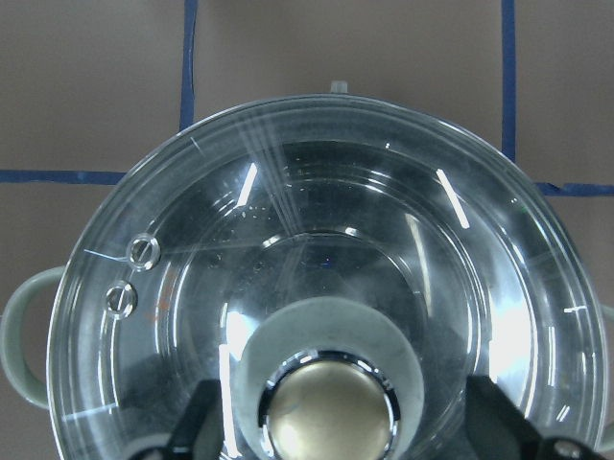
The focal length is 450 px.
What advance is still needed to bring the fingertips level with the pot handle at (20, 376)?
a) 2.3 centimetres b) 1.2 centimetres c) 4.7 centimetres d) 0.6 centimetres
c

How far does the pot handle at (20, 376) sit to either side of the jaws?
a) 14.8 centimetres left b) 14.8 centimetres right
a

